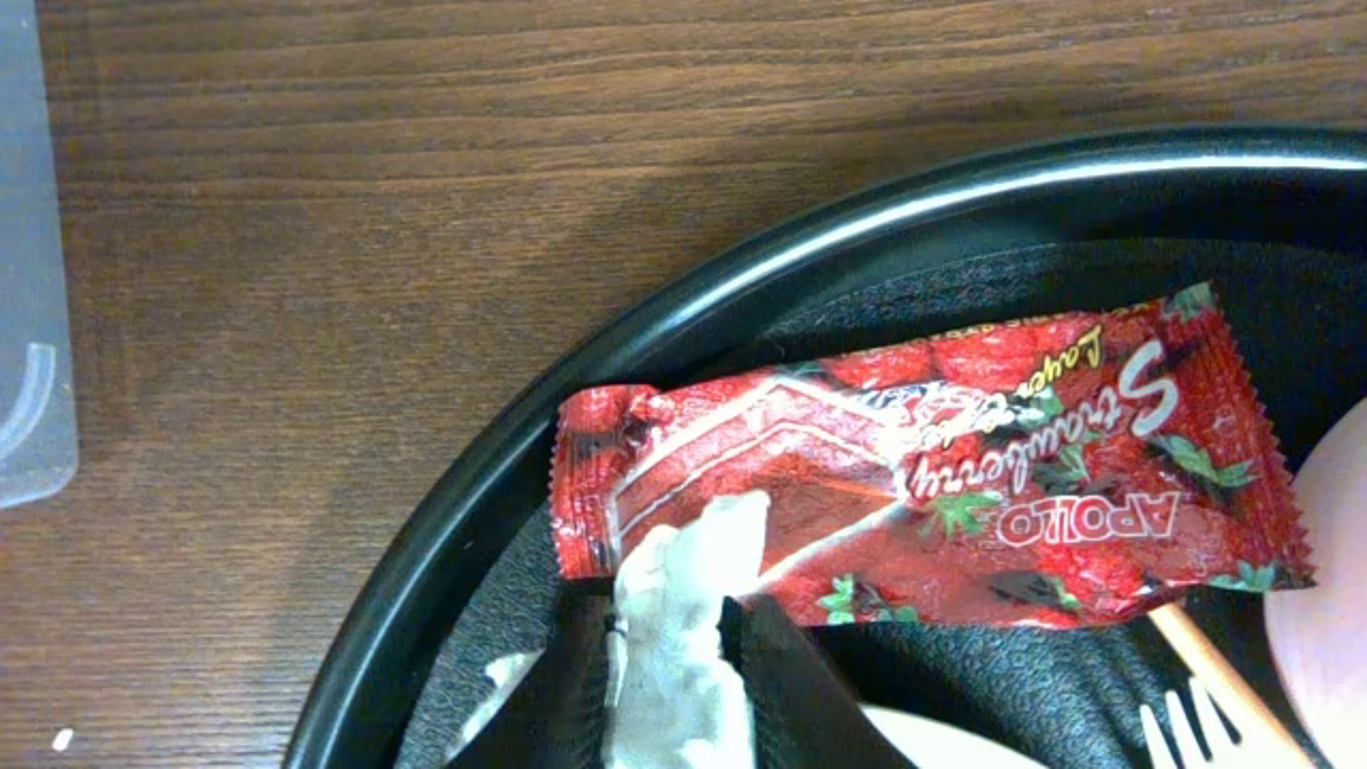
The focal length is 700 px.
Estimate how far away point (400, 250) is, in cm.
15.9
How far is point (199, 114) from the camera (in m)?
0.164
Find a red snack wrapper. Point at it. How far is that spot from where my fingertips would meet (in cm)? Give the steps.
Where the fingertips would meet: pixel (678, 631), depth: about 9.5 cm
Red snack wrapper: pixel (1017, 471), depth: about 12.8 cm
Ahead = object depth - fingertip depth = 12.8 - 9.5 = 3.3 cm
Right of the fingertips: about 6.3 cm
Down from the fingertips: about -1.8 cm
Distance = sqrt(ahead^2 + right^2 + down^2) = sqrt(3.3^2 + 6.3^2 + (-1.8)^2) = 7.3 cm
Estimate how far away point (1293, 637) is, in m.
0.123
